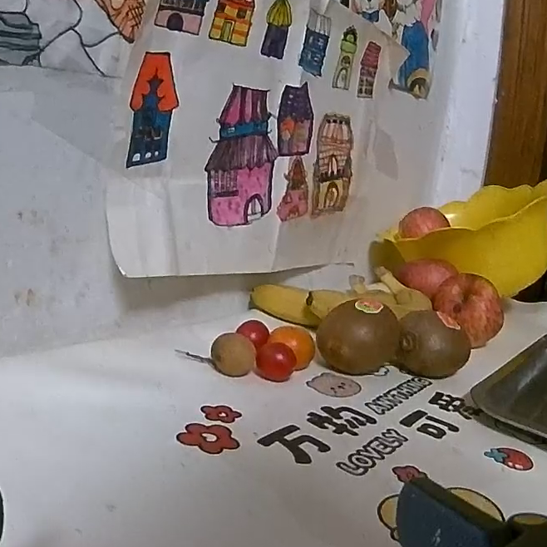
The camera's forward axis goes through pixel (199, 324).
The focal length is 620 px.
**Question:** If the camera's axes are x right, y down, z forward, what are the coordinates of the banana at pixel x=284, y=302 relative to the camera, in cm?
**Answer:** 7.0, -2.6, 49.8

